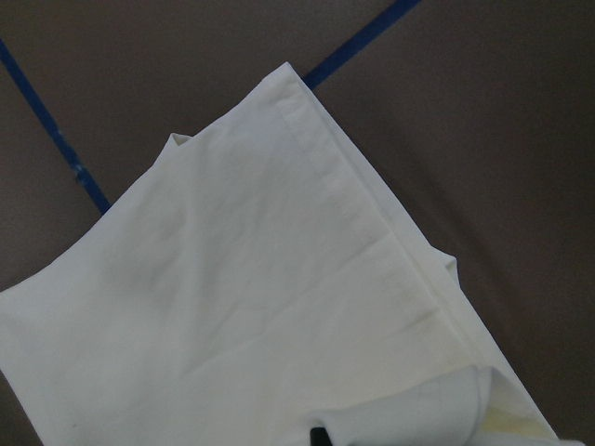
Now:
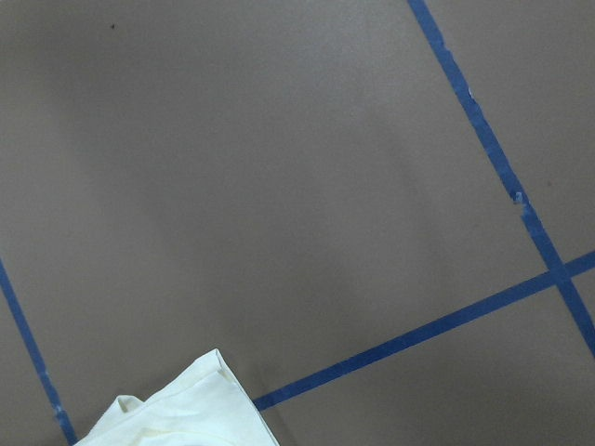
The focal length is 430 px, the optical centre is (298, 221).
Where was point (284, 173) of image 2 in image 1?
out of view
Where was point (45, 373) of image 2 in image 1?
[57, 132]
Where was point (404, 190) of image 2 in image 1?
out of view
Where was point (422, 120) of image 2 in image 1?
out of view
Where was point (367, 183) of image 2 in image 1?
out of view
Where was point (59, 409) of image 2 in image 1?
[79, 168]
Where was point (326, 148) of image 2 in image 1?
out of view
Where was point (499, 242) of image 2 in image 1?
out of view
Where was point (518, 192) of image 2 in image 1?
out of view
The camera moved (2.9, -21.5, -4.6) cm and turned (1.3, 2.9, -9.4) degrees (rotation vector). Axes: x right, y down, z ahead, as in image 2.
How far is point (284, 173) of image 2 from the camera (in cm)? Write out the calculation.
In image 1: out of view, so can't triangulate
Depth ≈ 32.5 cm
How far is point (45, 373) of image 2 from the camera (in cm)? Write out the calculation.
In image 1: (57, 132)
Lens distortion: small
Without the rotation = (57, 132) rotated by (-1.3, -2.9, 9.4) degrees = (47, 99)
Parallax in y = 99 − 373 = -274 px
Pixels from centre = 99 − 221 = -122 px
Depth = (focal length × move down − pixels from centre × move ahead) ÷ parallax = (430 × (-21.5) − (-122) × (-4.6)) ÷ (-274) = (-9245 − 561.2) ÷ (-274) = -9806.2 ÷ (-274) = 35.8 cm
